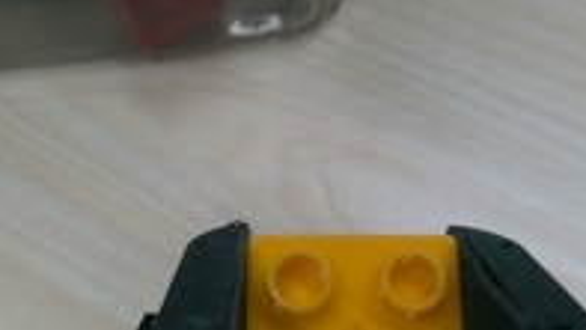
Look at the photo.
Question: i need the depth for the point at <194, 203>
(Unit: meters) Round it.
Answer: 0.19 meters

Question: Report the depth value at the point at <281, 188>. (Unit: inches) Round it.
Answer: 8 inches

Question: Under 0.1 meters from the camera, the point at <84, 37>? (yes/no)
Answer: No

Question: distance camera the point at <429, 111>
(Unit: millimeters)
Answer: 205 millimeters

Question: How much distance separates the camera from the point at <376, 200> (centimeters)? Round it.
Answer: 19 centimeters

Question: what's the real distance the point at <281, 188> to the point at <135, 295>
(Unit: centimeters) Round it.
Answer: 5 centimeters

